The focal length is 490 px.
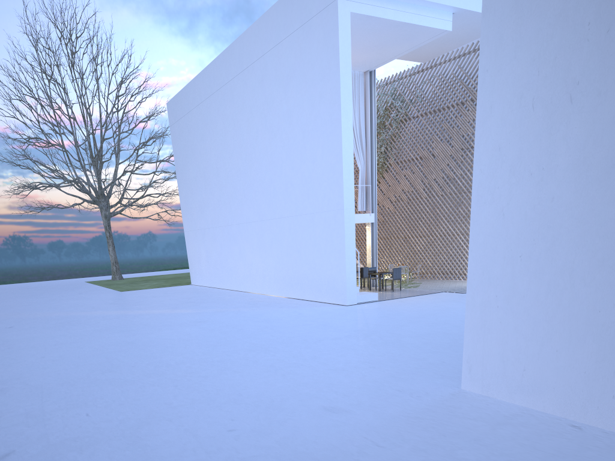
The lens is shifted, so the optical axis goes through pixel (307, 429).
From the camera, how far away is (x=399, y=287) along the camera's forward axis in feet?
31.8

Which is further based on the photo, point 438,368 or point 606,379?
point 438,368

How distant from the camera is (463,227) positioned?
33.0 feet

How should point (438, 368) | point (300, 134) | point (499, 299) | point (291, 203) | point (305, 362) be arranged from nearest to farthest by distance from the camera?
1. point (499, 299)
2. point (438, 368)
3. point (305, 362)
4. point (300, 134)
5. point (291, 203)

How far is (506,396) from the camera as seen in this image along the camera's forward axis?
3058 mm

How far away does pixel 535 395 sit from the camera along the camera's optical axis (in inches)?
113

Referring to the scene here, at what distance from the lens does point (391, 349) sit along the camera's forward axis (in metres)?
4.63

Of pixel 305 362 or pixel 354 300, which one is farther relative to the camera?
pixel 354 300

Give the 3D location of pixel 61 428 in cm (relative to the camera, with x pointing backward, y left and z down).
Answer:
(-309, 154, 0)

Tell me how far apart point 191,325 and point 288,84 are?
423 centimetres

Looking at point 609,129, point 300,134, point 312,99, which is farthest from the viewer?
point 300,134

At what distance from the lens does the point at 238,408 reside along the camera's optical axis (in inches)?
128

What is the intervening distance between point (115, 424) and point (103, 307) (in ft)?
24.5

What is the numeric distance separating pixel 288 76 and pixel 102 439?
733 cm

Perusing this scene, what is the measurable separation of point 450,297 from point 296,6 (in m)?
4.70

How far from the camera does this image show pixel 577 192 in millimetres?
2414

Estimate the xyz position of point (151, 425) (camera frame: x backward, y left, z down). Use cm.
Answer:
(-305, 96, -2)

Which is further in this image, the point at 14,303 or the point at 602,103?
the point at 14,303

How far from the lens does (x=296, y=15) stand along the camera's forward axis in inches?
280

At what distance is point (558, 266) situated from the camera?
258cm

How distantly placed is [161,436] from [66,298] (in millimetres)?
10991

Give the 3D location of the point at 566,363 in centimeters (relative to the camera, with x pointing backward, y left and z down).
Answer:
(-267, -140, -35)

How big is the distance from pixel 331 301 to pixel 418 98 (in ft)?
18.9
